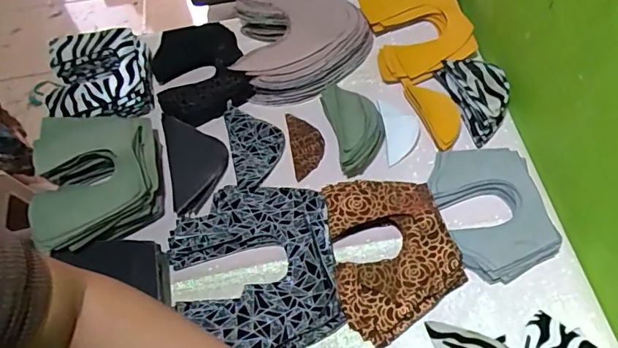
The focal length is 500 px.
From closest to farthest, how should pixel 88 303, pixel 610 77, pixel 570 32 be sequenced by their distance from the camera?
1. pixel 88 303
2. pixel 610 77
3. pixel 570 32

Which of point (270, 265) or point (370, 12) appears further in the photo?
point (370, 12)

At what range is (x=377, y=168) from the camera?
2.098 ft

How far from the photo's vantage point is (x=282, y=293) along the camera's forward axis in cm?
53.3

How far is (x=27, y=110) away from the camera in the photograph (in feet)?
5.727

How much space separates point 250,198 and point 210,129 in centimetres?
16.3

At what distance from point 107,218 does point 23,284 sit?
10.87 inches

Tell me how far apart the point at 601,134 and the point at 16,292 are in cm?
49.8

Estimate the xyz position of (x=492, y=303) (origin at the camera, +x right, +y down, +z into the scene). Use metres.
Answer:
(0.198, 0.139, 0.539)

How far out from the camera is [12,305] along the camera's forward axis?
0.308 metres

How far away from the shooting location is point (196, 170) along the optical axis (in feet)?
2.055

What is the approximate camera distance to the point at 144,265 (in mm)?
591

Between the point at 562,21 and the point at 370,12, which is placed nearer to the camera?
the point at 562,21

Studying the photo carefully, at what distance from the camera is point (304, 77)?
68.8 cm

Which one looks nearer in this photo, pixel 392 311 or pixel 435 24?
pixel 392 311

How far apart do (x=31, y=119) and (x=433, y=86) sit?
1553 mm

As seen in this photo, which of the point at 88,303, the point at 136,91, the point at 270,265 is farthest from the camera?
the point at 136,91

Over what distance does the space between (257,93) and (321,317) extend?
0.334 m

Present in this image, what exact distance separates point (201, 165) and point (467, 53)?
0.396 metres

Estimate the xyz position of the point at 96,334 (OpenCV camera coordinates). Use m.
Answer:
(-0.156, 0.118, 0.367)

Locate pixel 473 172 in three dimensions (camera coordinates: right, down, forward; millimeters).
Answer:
(198, -2, 601)

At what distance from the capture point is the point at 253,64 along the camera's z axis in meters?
0.687

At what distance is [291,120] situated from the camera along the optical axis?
69.3 centimetres
